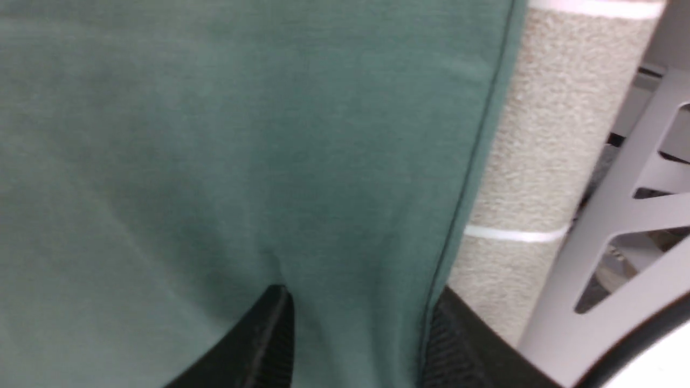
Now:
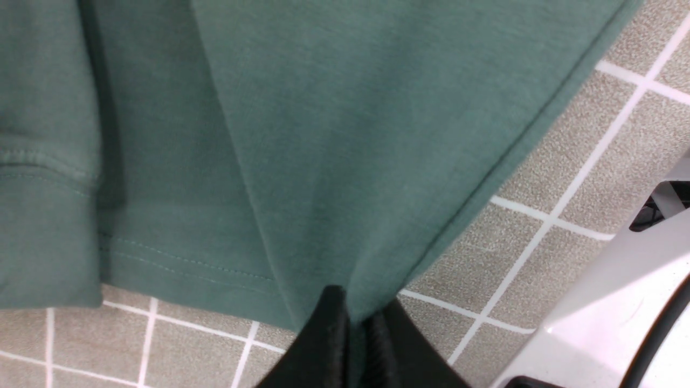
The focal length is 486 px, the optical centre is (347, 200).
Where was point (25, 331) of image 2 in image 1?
out of view
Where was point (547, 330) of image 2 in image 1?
out of view
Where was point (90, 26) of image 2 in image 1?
out of view
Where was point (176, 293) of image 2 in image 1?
out of view
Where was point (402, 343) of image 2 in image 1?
on the gripper
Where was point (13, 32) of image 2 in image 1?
out of view
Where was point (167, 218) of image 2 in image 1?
out of view
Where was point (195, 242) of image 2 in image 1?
out of view
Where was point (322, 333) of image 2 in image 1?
on the gripper
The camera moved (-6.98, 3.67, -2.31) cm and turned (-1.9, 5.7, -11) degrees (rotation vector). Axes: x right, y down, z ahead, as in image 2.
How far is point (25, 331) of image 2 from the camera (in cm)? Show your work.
Match in image 1: out of view, so can't triangulate
Estimated depth ≈ 19.3 cm
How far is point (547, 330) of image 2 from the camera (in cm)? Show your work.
Match in image 1: out of view, so can't triangulate
Estimated depth ≈ 18.4 cm
